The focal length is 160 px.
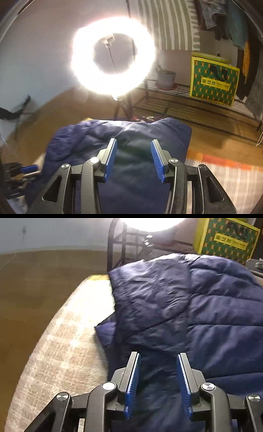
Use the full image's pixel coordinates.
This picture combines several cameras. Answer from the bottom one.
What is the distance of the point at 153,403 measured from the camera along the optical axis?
0.497 feet

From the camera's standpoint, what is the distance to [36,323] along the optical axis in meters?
0.718

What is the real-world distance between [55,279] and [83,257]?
373 millimetres

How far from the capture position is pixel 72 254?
1.281 m

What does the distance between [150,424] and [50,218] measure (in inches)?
67.23

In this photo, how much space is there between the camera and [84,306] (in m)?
0.321

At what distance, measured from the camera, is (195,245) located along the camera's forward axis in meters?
0.778

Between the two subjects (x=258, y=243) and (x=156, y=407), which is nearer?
(x=156, y=407)

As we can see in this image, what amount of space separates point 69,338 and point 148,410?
18.2 centimetres

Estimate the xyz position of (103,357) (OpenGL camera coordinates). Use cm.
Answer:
(-4.4, -5.0, -23.2)

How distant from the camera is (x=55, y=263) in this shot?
3.842 feet

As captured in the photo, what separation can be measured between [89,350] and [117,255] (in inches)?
37.43

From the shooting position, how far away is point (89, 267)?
1.112 m

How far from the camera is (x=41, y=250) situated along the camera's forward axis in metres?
1.393

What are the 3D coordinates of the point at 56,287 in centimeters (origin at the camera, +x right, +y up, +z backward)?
(-51.0, 23.8, -92.7)

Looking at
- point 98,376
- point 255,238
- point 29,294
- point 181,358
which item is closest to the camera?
point 181,358

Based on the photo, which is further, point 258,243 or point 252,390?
point 258,243
